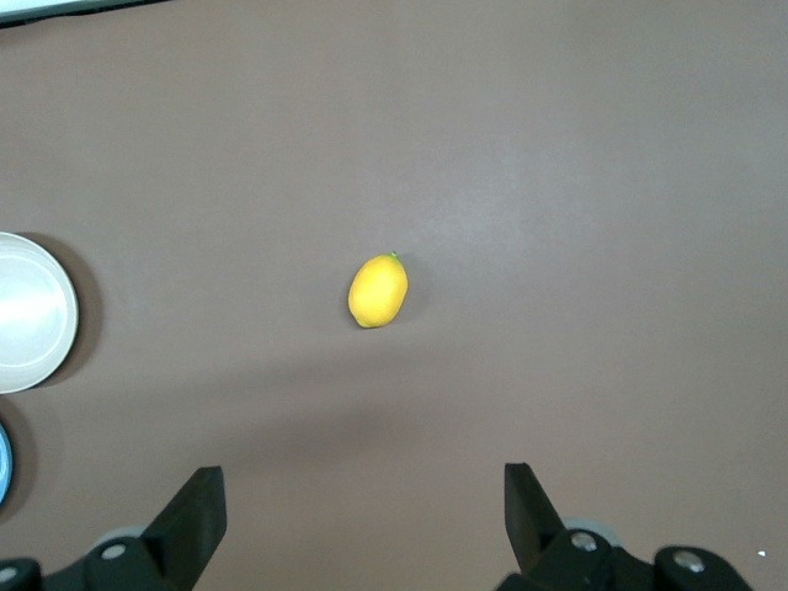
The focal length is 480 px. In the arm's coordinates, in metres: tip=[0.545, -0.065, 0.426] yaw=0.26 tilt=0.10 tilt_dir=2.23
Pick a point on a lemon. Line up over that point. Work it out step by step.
Lemon: pixel (378, 288)
Spot straight below the gripper: (398, 336)
Offset right in the image: about -0.019 m
Offset up in the image: about 0.060 m
Image right, in the arm's axes = (cos(yaw), sin(yaw)) = (cos(0.26), sin(0.26)) = (0.966, 0.257)
Image up, in the arm's axes = (-sin(yaw), cos(yaw)) = (-0.257, 0.966)
Move = offset right * image right + offset up * image up = -0.019 * (0.966, 0.257) + 0.060 * (-0.257, 0.966) = (-0.034, 0.053) m
Target = tip + move = (0.545, -0.065) + (-0.034, 0.053) = (0.511, -0.012) m
Length of the move = sqrt((-0.034)^2 + 0.053^2) = 0.063 m
Lined up before the move (within 0.02 m)? 0.063 >= 0.02, so no
